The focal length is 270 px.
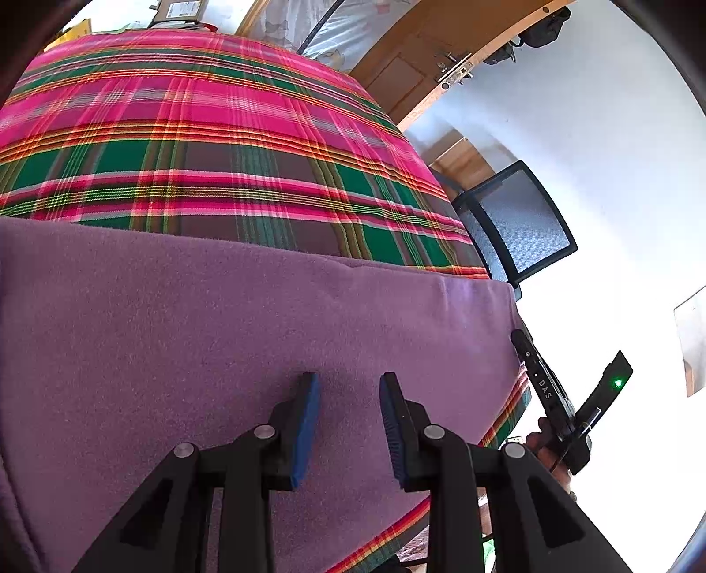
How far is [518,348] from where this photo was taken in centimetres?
27.3

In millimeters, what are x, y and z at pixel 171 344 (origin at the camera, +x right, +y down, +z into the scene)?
(-75, 15, 95)

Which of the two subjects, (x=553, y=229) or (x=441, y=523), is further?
(x=553, y=229)

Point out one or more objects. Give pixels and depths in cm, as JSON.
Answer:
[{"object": "garment", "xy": [247, 326], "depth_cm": 11.9}]

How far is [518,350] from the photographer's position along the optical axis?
27.3cm

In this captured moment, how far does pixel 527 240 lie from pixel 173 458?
1.165 metres

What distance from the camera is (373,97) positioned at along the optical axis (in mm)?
1043

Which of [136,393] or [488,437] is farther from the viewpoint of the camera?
[488,437]

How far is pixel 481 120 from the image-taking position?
0.965 meters

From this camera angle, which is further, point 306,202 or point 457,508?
point 306,202

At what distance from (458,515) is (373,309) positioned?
0.431ft

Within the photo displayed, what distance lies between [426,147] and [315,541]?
1.563 metres

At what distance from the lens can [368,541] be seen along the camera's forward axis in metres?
0.104

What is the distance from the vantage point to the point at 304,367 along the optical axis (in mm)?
128

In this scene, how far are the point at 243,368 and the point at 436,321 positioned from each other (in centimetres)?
14.6

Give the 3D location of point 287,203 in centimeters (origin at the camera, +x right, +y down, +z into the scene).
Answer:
(-4.5, -7.6, 18.0)

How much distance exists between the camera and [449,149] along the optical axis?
1087mm

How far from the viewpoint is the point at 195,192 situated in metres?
0.139
